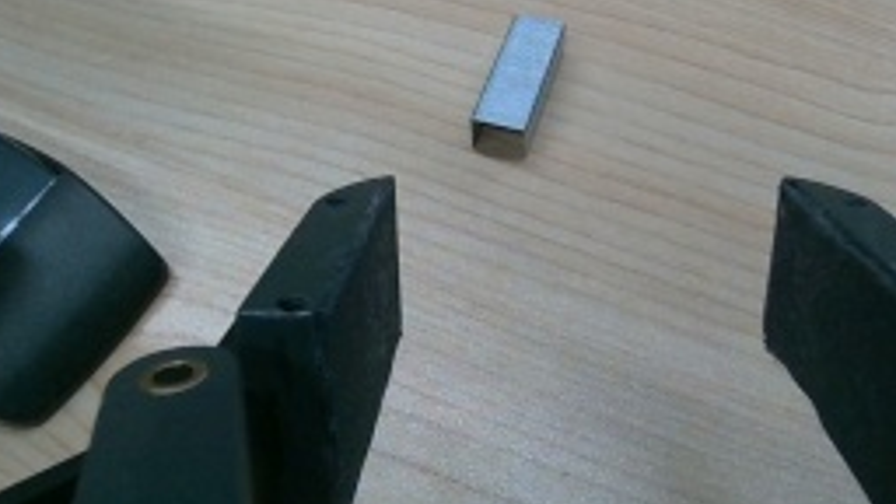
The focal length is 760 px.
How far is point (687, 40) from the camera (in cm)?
18.9
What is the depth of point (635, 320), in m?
0.145
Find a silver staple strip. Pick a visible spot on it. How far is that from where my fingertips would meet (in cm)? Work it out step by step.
Where the fingertips would meet: pixel (579, 243), depth ≈ 11.2 cm
Silver staple strip: pixel (512, 96), depth ≈ 16.7 cm
Ahead = object depth - fingertip depth = 16.7 - 11.2 = 5.5 cm
Right of the fingertips ≈ -1.0 cm
Down from the fingertips ≈ -2.8 cm
Distance = √(ahead² + right² + down²) = √(5.5² + (-1.0)² + (-2.8)²) = 6.3 cm
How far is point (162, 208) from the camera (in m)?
0.162
